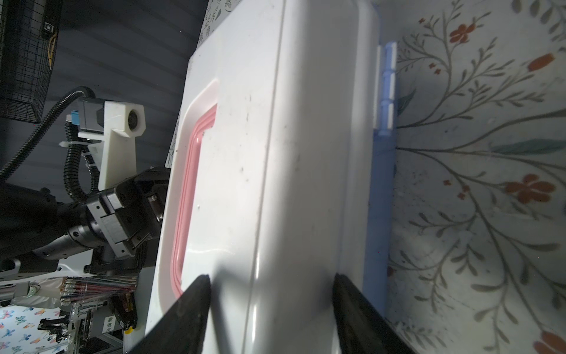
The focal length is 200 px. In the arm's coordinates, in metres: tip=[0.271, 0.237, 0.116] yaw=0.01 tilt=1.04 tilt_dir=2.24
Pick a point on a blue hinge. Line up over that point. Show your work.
Blue hinge: pixel (388, 88)
Spot straight below the gripper: (271, 286)
Offset right in the picture ~ 0.055 m
Offset up in the picture ~ 0.090 m
Picture right, in the arm's axes = (cos(yaw), sin(yaw)) = (cos(0.01), sin(0.01)) = (1.000, 0.010)
Picture up, in the arm's axes = (-sin(yaw), cos(yaw)) = (-0.010, 1.000)
Move = offset right * picture right + offset up * picture up = 0.055 * (1.000, 0.010) + 0.090 * (-0.010, 1.000) = (0.054, 0.091) m
New position = tip + move = (0.271, 0.237) + (0.054, 0.091) = (0.325, 0.328) m
Distance to move = sqrt(0.054**2 + 0.091**2) = 0.106 m
Lined up before the move (within 0.02 m)? 0.106 >= 0.02, so no
